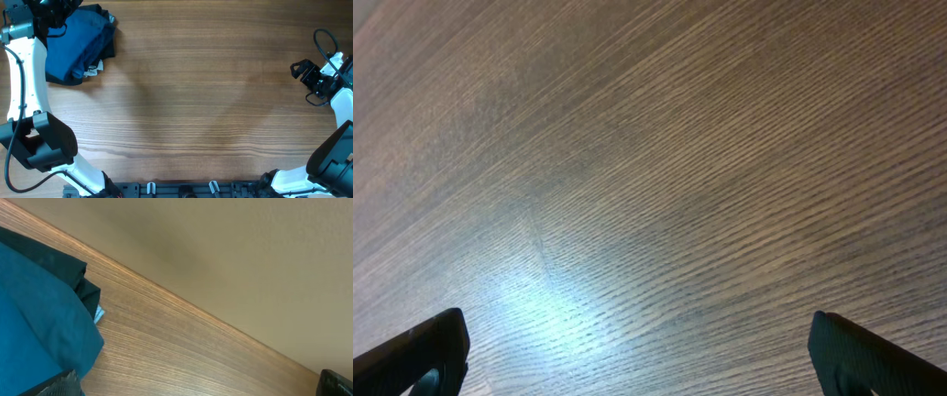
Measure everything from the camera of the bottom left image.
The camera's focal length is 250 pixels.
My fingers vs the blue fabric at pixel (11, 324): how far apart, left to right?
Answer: 5.7 in to the left
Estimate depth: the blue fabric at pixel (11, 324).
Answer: 7.3 in
